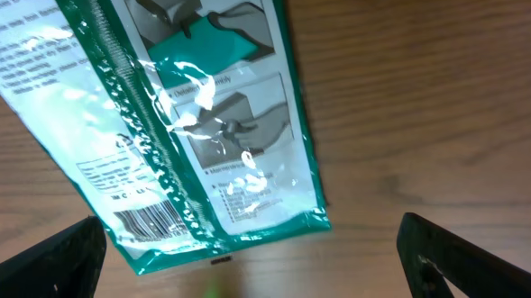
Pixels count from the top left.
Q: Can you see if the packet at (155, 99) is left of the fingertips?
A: Yep
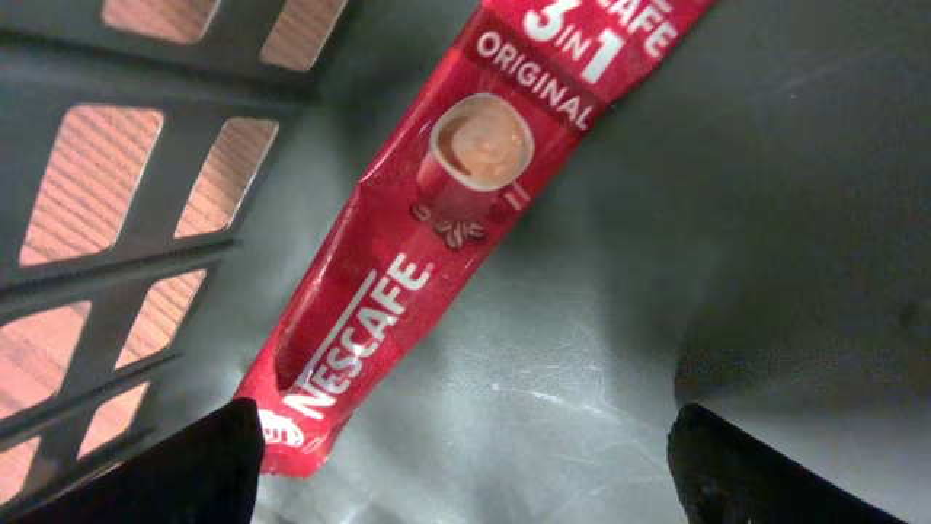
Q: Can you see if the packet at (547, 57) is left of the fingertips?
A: Nope
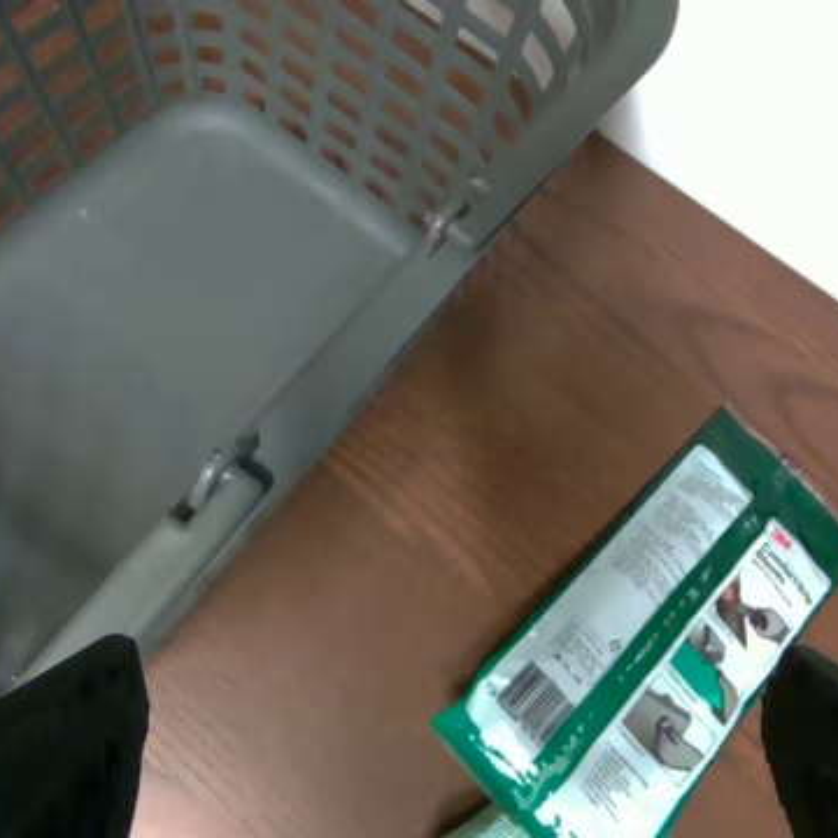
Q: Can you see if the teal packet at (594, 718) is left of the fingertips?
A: Nope
